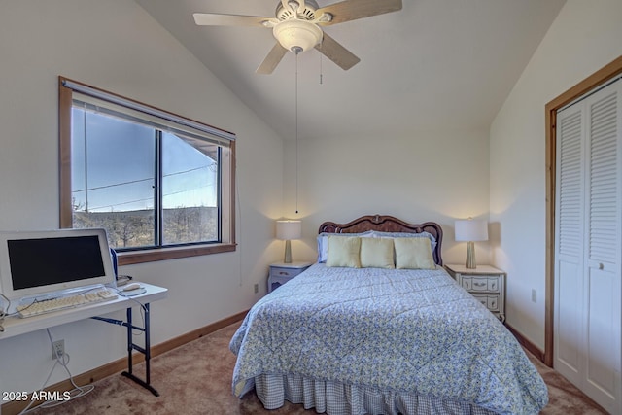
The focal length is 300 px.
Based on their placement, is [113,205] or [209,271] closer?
[113,205]

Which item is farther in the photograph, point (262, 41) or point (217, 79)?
point (217, 79)

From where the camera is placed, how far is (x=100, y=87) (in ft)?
7.59

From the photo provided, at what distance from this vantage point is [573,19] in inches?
88.1

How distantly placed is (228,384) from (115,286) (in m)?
1.09

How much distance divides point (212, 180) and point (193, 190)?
0.27 m

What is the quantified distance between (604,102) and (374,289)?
2.02m

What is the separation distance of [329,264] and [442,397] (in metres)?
1.89

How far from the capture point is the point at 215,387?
2.22 metres

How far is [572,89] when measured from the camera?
87.4 inches

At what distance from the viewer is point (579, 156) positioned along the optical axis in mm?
2230

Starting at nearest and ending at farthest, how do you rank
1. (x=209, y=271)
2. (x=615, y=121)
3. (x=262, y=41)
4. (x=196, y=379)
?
(x=615, y=121) → (x=196, y=379) → (x=262, y=41) → (x=209, y=271)

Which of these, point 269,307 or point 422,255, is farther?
point 422,255

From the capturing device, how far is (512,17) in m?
2.41

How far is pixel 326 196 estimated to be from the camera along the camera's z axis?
4434 mm

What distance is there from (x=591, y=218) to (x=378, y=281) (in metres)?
1.60

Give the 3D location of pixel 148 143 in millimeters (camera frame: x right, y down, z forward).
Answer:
(-1518, -598, 2824)

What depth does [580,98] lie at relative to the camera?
87.4 inches

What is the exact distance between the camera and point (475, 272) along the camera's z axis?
339 cm

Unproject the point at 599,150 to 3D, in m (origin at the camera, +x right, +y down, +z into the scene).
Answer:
(1.95, -0.39, 2.05)

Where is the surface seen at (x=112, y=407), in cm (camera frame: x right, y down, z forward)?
(-130, 131, 198)

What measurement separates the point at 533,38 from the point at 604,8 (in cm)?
66

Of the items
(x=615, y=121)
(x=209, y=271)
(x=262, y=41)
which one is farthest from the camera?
(x=209, y=271)
